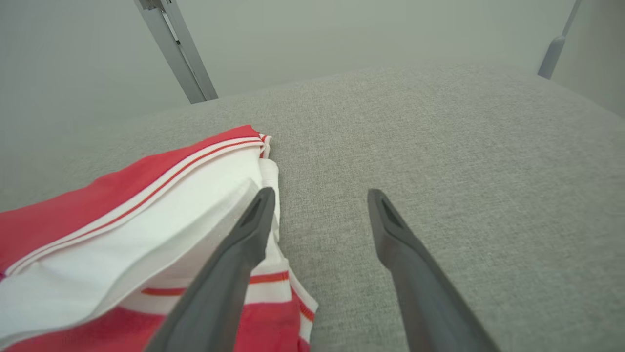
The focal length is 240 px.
Q1. Check if the spot at pixel (431,285) is closer to camera than the spot at pixel (183,29). Return JSON.
A1. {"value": true}

Q2. Between the spot at pixel (374,136) and the spot at pixel (299,217), which is at greater depth? Return JSON.
A2. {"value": "spot at pixel (374,136)"}

Q3. Guess how far the spot at pixel (560,215) is from the lens. Measure in cm. Return JSON.
A3. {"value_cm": 13.6}

Q4. Is it the case that the spot at pixel (422,119) lies farther from the camera than the spot at pixel (471,152)? Return JSON.
A4. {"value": true}

